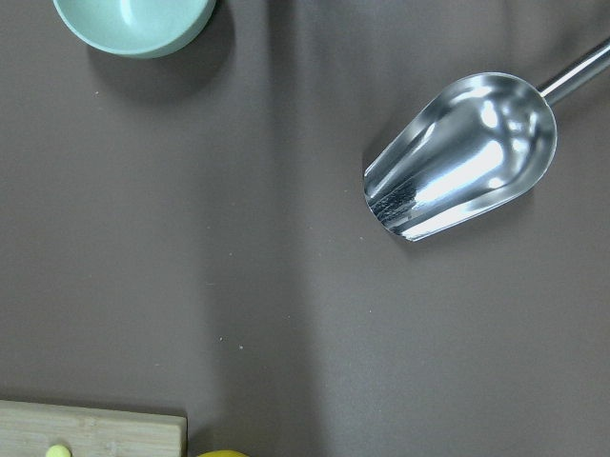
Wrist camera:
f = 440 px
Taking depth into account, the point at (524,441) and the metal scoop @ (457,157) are 0.244 metres apart.
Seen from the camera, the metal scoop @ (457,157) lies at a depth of 0.351 metres.
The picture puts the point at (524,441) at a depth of 0.368 metres.
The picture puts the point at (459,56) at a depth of 0.364 metres.
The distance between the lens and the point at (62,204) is 0.403 metres.
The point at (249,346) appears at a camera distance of 0.390 metres.
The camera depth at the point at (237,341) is 0.390 metres.
